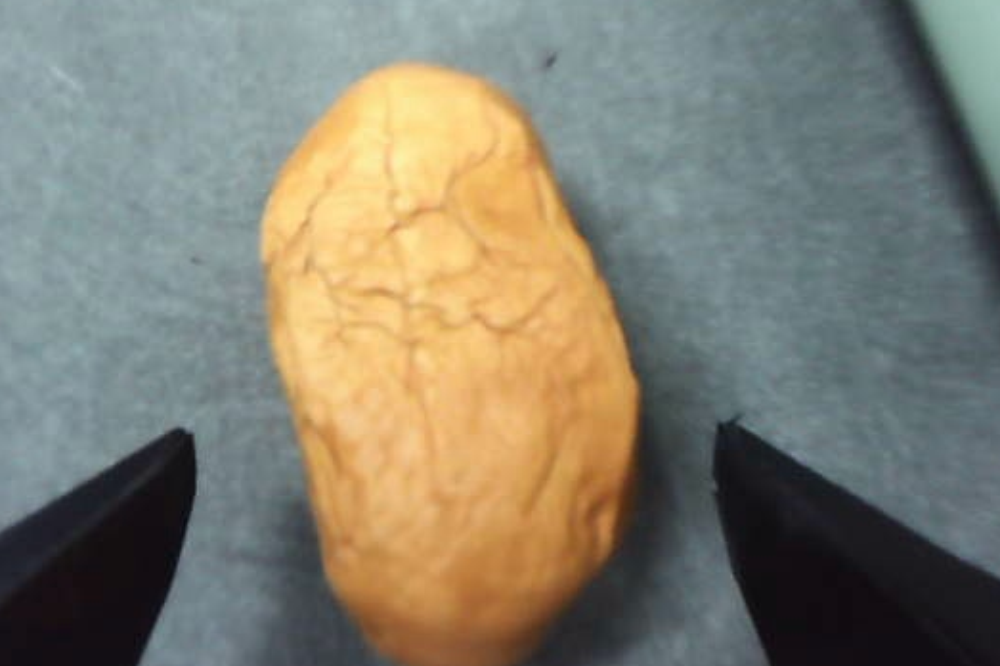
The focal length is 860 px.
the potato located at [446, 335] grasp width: 4.5 centimeters
